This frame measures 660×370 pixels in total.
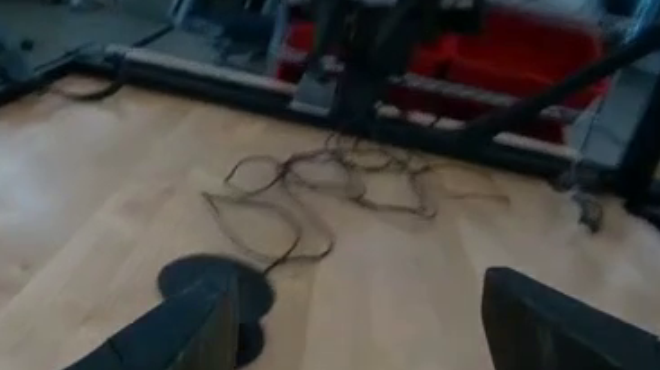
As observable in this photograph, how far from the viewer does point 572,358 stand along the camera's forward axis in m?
0.08

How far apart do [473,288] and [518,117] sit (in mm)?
358

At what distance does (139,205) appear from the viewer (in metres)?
0.45

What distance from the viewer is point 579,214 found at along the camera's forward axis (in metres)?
0.64

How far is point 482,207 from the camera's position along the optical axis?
60.6cm

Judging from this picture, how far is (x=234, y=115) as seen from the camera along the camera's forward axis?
688 mm

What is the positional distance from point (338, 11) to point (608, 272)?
0.34 meters

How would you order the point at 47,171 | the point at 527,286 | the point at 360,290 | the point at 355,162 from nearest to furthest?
the point at 527,286 < the point at 360,290 < the point at 47,171 < the point at 355,162

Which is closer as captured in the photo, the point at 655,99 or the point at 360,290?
the point at 360,290

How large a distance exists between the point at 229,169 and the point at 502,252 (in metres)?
0.26

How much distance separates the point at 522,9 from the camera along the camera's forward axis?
1790 mm

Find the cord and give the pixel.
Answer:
(333,173)

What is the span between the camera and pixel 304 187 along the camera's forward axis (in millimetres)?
548

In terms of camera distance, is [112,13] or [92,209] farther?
[112,13]

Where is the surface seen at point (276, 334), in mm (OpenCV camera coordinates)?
(-33, 91, 352)

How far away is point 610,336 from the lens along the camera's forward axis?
0.08 meters

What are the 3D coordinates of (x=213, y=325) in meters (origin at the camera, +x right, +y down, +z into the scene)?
(-0.017, 0.021, 0.084)

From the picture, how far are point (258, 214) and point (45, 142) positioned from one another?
0.21 meters
